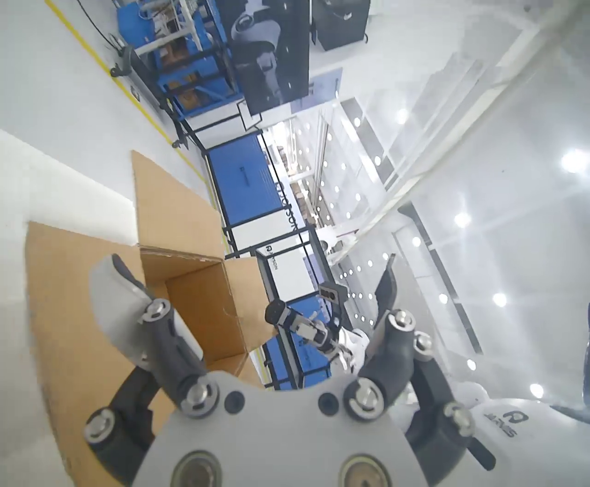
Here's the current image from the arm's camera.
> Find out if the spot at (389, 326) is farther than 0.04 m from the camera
yes
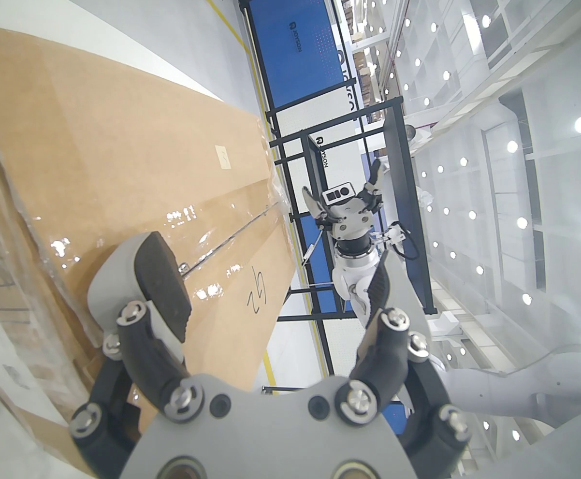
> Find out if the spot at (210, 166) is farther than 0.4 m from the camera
no
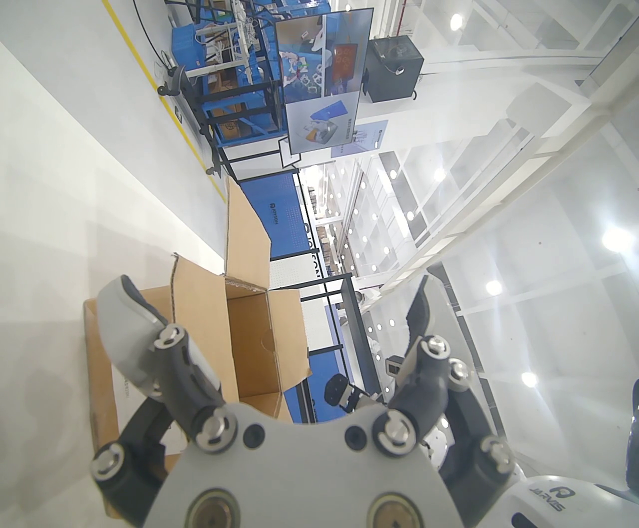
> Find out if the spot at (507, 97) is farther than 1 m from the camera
yes
